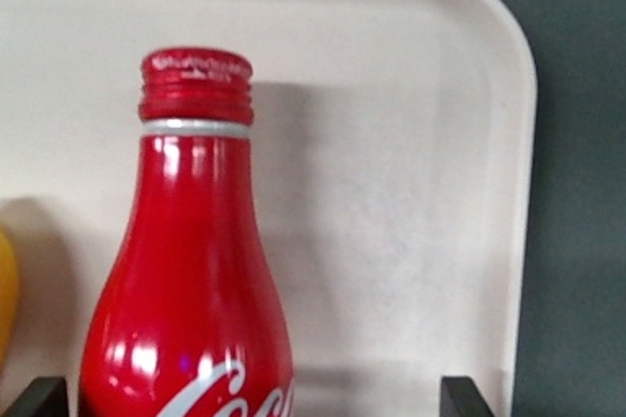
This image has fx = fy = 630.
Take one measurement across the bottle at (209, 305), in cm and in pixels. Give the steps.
Physical span ≈ 4.3 cm
Edges: (97, 305), (280, 305)
Apparent span = 280 - 97 = 183 px
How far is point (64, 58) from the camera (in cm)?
20.1
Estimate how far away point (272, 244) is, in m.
0.189
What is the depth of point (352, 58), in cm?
19.0
